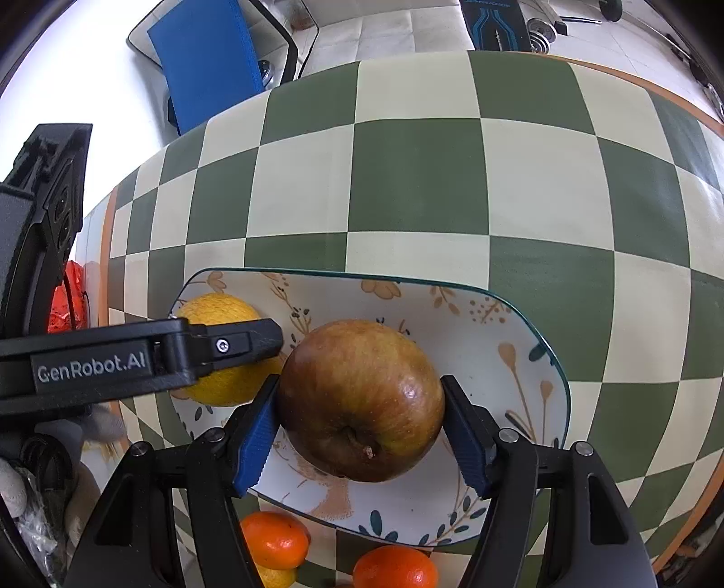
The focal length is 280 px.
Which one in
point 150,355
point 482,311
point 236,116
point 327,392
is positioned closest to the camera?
point 150,355

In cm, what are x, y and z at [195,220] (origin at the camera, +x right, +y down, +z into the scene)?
(-14.4, -7.7, 20.6)

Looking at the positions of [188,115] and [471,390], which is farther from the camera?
[188,115]

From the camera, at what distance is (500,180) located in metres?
0.126

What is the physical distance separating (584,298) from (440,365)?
0.090 meters

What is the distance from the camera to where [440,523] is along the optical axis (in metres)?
0.125

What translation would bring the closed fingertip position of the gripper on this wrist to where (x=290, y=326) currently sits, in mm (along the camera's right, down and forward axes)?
(-42, -25, 34)

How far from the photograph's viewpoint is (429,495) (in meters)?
0.137

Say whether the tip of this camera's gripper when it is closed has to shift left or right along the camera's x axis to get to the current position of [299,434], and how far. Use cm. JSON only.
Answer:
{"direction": "left", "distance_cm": 2.2}

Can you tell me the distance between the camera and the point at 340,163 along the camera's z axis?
157 mm

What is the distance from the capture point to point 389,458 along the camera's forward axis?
3.21 inches

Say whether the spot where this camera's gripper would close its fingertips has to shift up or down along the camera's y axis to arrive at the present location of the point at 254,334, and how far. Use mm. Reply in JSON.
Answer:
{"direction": "up", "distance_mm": 24}

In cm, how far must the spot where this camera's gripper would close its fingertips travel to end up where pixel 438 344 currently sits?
4.2

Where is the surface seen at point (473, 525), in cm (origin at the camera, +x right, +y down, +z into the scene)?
(6.5, 12.5, 11.3)

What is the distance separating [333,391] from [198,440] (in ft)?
0.150

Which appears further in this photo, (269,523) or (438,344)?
(269,523)

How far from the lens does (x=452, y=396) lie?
0.094 m

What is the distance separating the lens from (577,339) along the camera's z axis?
0.116m

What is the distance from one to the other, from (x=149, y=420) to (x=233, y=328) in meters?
0.304

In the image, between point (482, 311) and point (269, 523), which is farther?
point (269, 523)

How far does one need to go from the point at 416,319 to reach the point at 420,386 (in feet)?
0.164

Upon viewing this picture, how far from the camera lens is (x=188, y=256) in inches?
8.29

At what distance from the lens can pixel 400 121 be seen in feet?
0.467

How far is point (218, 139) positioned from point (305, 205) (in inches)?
5.17

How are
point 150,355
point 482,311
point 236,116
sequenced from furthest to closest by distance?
point 236,116, point 482,311, point 150,355

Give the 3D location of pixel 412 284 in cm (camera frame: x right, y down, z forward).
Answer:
(2.3, -1.0, 11.9)
